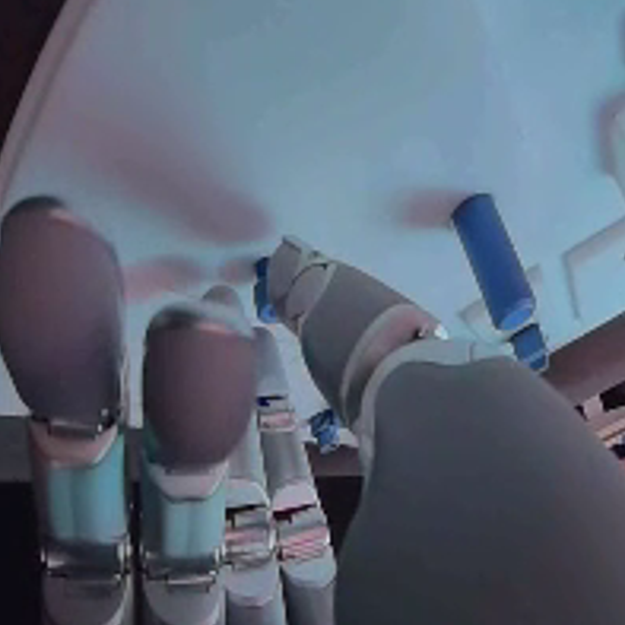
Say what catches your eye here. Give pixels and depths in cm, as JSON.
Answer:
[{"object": "peg", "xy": [490, 268], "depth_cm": 13.5}]

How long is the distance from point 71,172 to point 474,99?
0.384 feet

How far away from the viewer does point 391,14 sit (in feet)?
0.329

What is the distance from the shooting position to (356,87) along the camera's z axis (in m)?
0.115

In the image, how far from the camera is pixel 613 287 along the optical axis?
10.04 inches

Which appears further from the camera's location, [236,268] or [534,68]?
[236,268]

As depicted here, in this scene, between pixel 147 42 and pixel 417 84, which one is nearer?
pixel 147 42

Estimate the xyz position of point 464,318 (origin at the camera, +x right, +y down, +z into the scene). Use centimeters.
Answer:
(8.9, 0.1, 24.4)

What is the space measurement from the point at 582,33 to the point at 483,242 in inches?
2.57

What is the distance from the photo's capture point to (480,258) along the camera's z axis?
13.9cm

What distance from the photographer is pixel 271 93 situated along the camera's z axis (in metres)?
0.111

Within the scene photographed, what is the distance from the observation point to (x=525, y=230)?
18.9 cm

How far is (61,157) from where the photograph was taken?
0.102m

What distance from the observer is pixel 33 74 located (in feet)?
0.277

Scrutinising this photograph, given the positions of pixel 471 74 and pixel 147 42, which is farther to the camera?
pixel 471 74

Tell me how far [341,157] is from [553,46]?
0.072 metres

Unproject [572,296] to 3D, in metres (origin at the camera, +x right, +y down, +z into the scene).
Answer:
(0.170, -0.015, 0.252)

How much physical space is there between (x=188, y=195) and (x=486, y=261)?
9.6 cm
